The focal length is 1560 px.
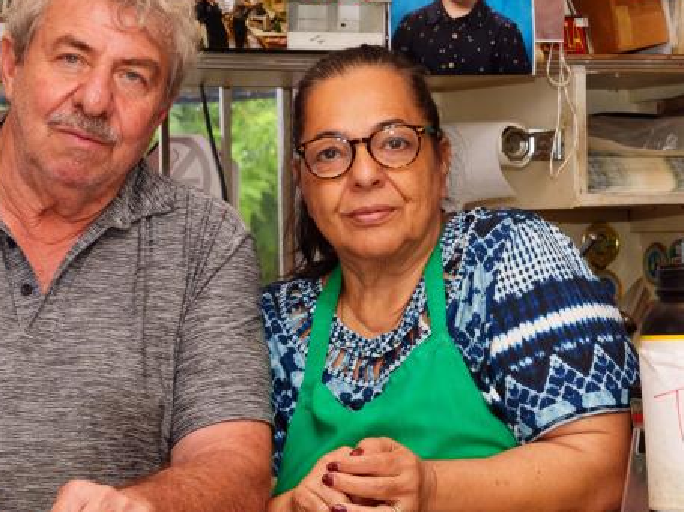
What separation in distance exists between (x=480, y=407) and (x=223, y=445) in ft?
1.13

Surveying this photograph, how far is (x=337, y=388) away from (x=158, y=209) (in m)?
0.36

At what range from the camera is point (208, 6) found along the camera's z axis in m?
3.12

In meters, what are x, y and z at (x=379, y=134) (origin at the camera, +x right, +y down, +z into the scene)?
(0.05, -0.16, 2.11)

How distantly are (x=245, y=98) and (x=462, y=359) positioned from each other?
5.52 ft

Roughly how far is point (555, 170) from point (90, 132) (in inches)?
58.0

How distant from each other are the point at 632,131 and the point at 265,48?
954 mm

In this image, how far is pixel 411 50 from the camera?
3.25m

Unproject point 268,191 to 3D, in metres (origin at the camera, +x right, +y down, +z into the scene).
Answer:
(-0.18, -0.15, 3.71)

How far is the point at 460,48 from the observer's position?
3.25 metres

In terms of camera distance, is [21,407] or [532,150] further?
[532,150]

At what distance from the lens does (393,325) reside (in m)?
2.14

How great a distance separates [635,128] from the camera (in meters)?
3.61

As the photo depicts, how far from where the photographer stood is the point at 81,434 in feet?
6.76

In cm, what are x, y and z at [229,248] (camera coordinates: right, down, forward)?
(-16, -1, 219)

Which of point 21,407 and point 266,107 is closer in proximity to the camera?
point 21,407

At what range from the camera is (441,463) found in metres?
1.85

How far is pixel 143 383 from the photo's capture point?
2.09 meters

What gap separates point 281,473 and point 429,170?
464mm

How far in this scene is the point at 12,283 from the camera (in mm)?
2102

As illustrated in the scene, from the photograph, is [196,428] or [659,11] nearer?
[196,428]
